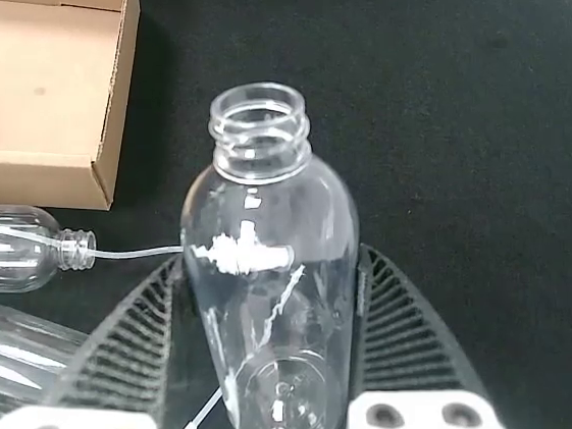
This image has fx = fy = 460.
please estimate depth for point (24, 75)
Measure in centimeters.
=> 29.0
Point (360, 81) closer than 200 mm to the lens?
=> No.
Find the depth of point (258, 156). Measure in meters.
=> 0.110
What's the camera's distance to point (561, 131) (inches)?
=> 13.0
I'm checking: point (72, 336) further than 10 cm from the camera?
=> Yes.
